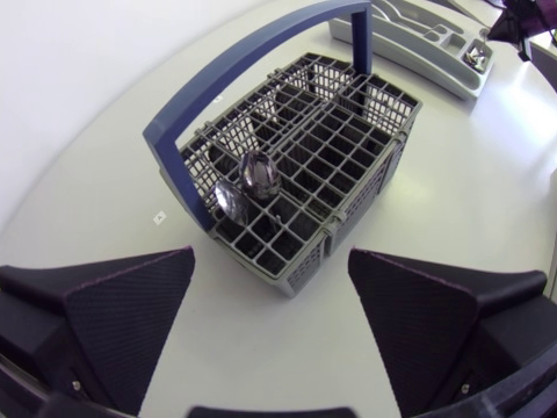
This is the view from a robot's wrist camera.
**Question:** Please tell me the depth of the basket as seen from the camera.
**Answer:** 0.220 m

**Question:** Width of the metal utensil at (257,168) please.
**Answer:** 0.027 m

